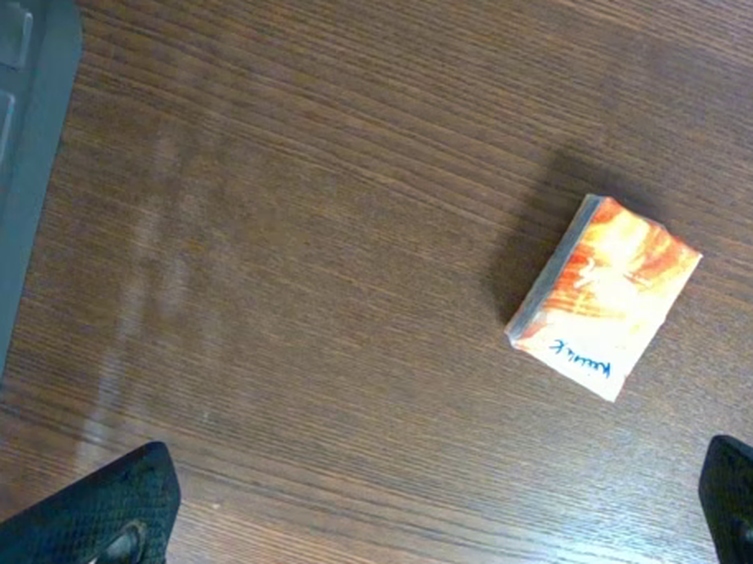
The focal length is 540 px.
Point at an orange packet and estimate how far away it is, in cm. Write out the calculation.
Location: (585, 322)
Edge pixels: (557, 370), (648, 219)
Size in pixels = sqrt((648 - 557)^2 + (370 - 219)^2) = 176 px
True size: about 7.3 cm
Depth = focal length * true size / size in pixels = 540 * 7.3 / 176 = 22.4 cm
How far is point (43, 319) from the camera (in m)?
0.256
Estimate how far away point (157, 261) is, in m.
0.253
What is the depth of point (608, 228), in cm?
21.9
